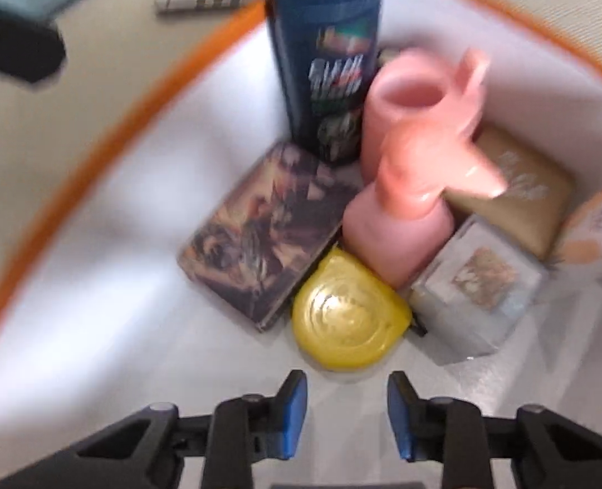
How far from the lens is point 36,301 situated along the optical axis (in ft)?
0.48

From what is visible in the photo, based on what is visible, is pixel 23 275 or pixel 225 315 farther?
pixel 225 315

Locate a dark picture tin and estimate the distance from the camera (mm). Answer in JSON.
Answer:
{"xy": [272, 230], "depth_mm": 229}

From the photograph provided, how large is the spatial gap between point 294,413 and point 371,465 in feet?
0.37

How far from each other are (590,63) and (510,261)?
103 millimetres

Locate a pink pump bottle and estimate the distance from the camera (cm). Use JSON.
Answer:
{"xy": [404, 213], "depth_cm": 18.3}

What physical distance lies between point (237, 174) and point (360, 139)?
0.235 feet

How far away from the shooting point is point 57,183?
30.8 centimetres

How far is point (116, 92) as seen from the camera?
13.66 inches

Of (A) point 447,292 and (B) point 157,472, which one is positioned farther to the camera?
(A) point 447,292

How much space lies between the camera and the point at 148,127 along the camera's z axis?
0.16 m

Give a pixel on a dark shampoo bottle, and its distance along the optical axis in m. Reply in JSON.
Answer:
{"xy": [327, 57], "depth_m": 0.179}

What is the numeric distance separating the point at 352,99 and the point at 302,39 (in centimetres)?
4.7

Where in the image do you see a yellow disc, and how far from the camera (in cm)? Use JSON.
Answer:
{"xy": [348, 319], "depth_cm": 20.8}

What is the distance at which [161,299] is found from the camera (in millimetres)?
231

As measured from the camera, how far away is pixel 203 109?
0.18m

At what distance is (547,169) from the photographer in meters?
0.20

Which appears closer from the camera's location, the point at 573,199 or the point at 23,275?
the point at 23,275

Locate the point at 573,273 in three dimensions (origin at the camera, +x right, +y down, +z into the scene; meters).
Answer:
(0.133, 0.011, 0.176)

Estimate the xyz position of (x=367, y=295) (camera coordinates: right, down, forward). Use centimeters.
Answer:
(3.4, 2.6, 21.2)

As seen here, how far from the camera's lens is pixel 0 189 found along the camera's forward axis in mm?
310
